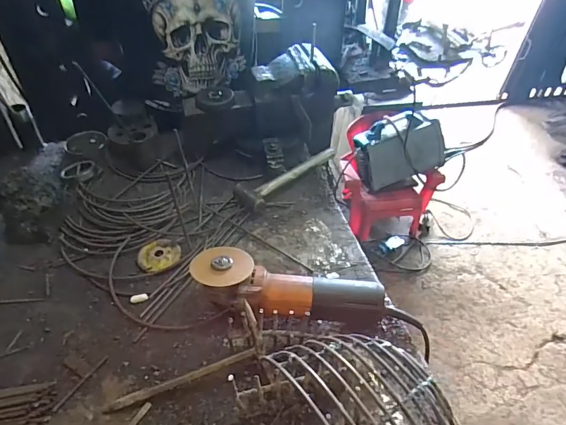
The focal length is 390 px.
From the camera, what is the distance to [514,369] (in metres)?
1.485

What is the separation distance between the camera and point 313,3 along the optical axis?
130.8 centimetres

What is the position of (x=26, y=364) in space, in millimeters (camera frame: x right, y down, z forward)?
(-355, 211, 544)

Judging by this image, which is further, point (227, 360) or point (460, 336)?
point (460, 336)

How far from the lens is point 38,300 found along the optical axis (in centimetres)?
62.0

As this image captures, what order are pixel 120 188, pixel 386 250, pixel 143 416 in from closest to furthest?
pixel 143 416
pixel 120 188
pixel 386 250

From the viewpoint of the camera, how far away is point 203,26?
83.3 cm

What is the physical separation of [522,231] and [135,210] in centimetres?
195.1

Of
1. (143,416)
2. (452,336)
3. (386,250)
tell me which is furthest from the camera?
(386,250)

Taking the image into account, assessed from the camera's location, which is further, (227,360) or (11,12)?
(11,12)

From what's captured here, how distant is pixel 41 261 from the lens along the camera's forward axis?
2.233ft

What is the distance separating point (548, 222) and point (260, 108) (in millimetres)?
1915

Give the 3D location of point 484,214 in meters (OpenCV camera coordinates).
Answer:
(1.062, 0.009, 2.071)

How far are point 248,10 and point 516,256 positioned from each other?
5.598 feet

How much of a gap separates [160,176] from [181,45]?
0.282m

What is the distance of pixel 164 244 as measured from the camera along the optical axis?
706 millimetres

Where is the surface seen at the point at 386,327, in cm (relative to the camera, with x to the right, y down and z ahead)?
(15.6, 17.3, 59.1)

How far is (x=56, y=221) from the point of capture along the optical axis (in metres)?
0.709

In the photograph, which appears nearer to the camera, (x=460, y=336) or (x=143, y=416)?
(x=143, y=416)

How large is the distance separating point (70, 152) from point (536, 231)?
2.112m

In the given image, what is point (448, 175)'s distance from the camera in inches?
72.76

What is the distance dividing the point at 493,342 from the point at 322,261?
1224 mm

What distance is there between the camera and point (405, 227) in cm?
191.8
